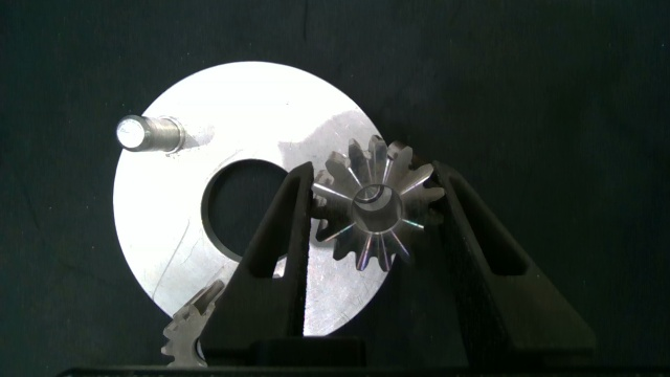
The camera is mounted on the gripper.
Query: How much distance lies between the white disc at x=173, y=225 and the bare pin at x=147, y=133, point to point, in centimetres? Digits only.
Result: 5.0
Query: depth of the point at x=440, y=286
Measure in centimetres. Digits only.
Result: 16.7
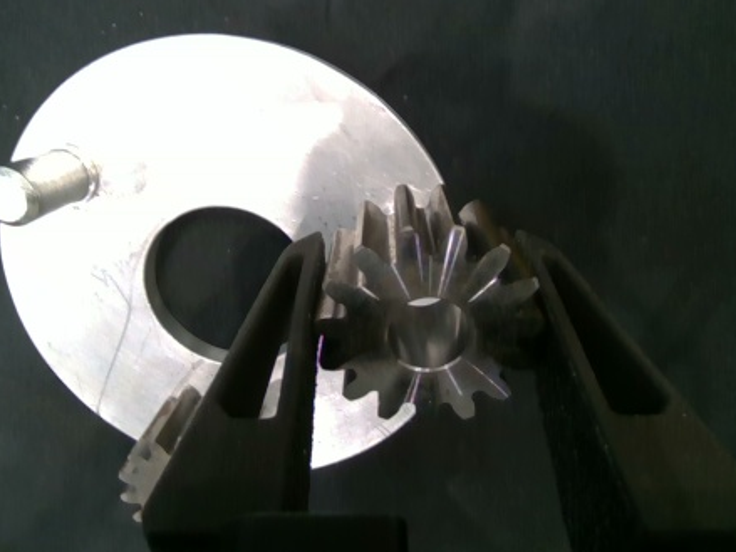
Query: How much distance lies between the point at x=508, y=542 and the silvery gear at x=421, y=336, point to point, in centimetres? Digits only.
Result: 14.1
Query: depth of the silvery gear at x=421, y=336
Measure in centimetres. Digits only.
Result: 9.8
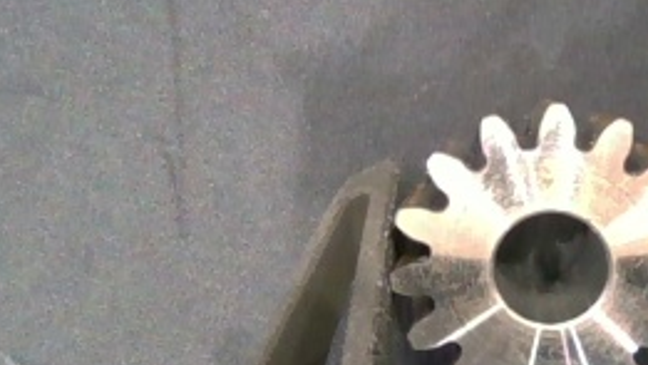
Query: How much distance lies between the point at x=500, y=294 and the point at x=413, y=11, point to point, in centimetres? Digits only.
Result: 4.7
Query: depth of the point at x=626, y=110
Measure in centimetres. Digits only.
Result: 11.9
